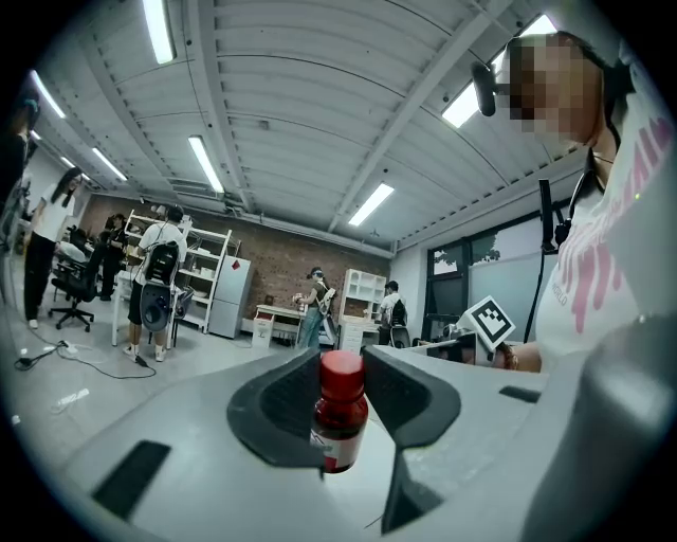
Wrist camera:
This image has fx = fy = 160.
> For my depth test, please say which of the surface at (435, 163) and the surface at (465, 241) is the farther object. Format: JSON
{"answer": "surface at (465, 241)"}
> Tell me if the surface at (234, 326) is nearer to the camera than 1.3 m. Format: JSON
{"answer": false}
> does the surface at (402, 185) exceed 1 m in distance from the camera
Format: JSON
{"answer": true}
